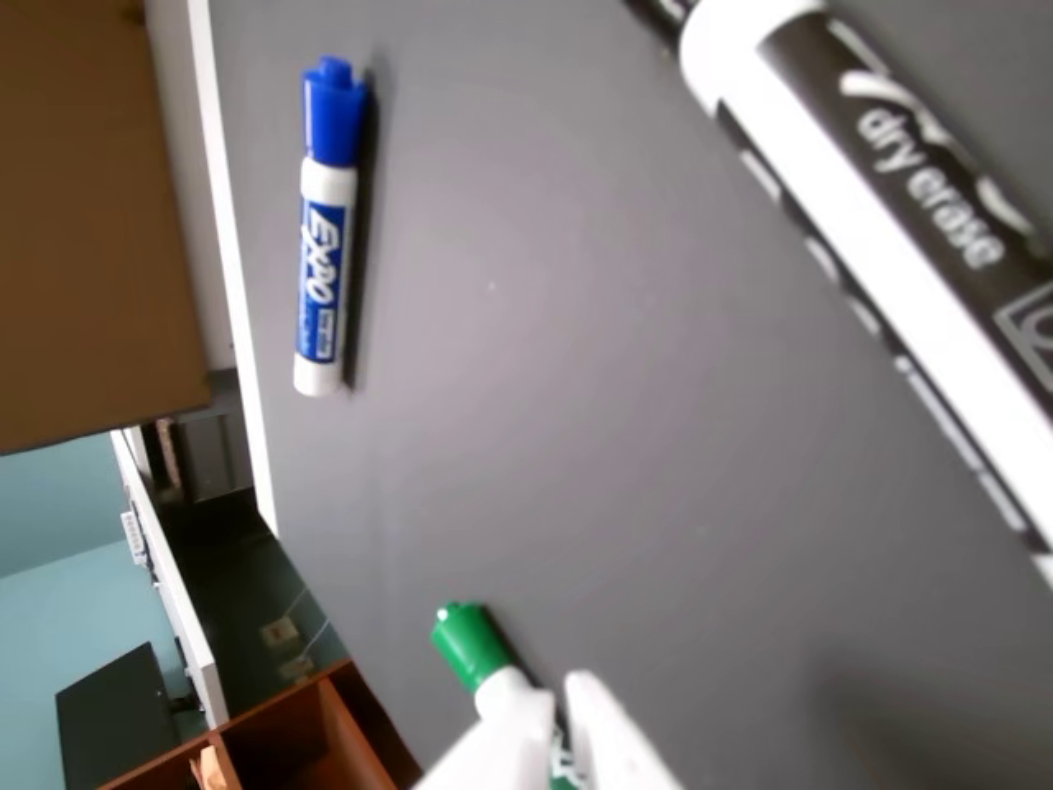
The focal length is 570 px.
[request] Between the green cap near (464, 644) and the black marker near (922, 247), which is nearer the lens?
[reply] The black marker.
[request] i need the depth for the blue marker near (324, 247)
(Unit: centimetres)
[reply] Approximately 19.5 centimetres.
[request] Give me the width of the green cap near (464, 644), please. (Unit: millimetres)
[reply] Approximately 19 millimetres.
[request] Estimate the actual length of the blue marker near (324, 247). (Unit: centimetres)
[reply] Approximately 12.3 centimetres.
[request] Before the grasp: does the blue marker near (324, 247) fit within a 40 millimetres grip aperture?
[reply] Yes.
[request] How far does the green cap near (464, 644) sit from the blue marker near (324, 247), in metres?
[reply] Approximately 0.139 metres.
